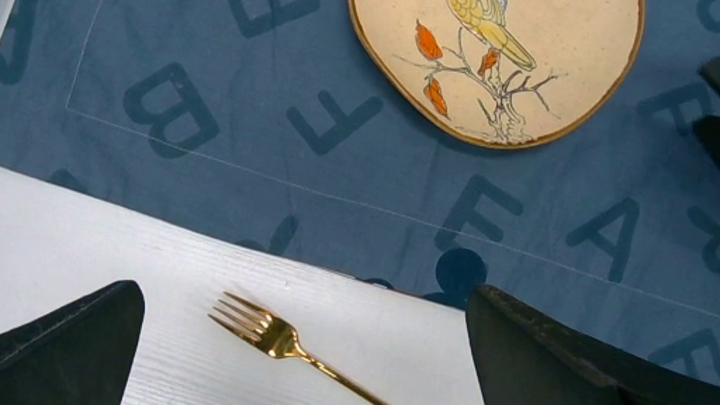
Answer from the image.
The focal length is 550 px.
Relative to where the hand is now, is the bird plate at pixel x=497, y=0 left or right?
a) left b) right
b
gripper to the gold fork at pixel x=251, y=321: go left or go right?
a) right b) left
b
How far must I translate sideways so my jaws align with the blue cloth at pixel x=182, y=78?
a) right by 8.7 cm b) left by 8.7 cm
b
